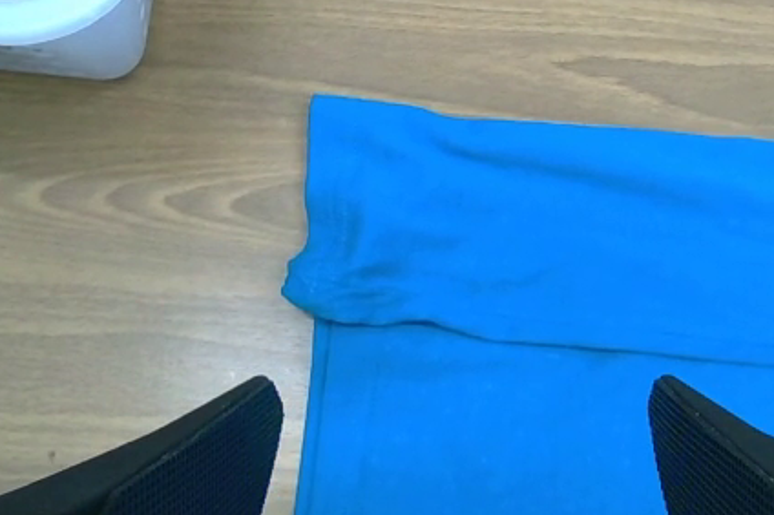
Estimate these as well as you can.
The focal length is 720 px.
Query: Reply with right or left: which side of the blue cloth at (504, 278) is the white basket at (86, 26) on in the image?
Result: left
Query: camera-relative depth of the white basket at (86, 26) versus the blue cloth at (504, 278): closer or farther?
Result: closer
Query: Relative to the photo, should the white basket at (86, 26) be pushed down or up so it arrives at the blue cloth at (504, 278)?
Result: down
